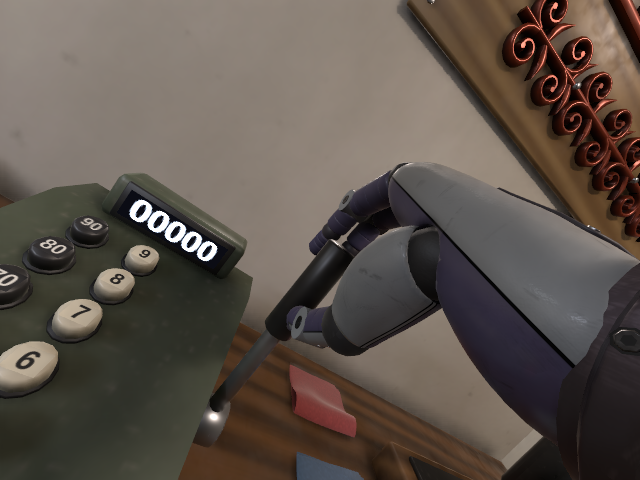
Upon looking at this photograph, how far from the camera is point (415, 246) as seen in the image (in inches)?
3.15

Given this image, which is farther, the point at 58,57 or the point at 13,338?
the point at 58,57

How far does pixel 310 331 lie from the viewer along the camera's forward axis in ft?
0.420

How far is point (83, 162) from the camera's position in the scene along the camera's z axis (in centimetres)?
38.4

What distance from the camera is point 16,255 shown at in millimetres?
157

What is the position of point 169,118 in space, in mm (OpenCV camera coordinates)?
(-230, -186, 387)

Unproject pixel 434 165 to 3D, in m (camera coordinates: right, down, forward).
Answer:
(0.048, -0.032, 0.107)

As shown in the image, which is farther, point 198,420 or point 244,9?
point 244,9

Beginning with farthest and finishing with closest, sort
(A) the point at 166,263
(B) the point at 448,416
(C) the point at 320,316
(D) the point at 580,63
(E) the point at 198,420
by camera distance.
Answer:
(B) the point at 448,416
(D) the point at 580,63
(A) the point at 166,263
(E) the point at 198,420
(C) the point at 320,316

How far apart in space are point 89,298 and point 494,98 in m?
0.611

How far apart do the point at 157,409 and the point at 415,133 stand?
50.3 centimetres

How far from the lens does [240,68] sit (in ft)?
1.261

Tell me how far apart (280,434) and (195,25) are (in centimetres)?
57.5

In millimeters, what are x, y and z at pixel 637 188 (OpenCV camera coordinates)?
(676, -110, 539)

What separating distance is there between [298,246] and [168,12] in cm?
39.1

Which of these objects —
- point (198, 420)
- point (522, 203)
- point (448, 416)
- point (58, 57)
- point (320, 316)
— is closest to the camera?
point (522, 203)

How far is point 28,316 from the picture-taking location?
5.64 inches

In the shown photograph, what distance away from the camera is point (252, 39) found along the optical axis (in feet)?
1.236

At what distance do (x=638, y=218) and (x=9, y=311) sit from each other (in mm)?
983

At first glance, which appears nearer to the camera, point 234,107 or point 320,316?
point 320,316

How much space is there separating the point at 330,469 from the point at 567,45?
2.510 ft

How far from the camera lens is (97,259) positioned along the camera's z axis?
18.6 cm

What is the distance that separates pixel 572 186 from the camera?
20.79 inches
